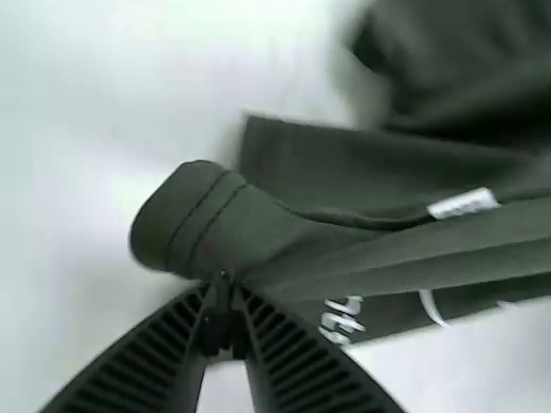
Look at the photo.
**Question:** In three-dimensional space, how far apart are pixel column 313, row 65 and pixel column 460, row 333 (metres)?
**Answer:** 0.157 metres

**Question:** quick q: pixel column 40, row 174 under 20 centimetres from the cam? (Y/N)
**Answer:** N

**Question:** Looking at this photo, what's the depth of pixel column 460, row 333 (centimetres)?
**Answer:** 25.5 centimetres

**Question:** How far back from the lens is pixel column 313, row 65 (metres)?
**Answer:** 0.242 metres

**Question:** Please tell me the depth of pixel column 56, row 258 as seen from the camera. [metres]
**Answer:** 0.271 metres

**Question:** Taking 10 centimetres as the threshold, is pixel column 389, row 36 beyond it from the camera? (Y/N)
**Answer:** Y

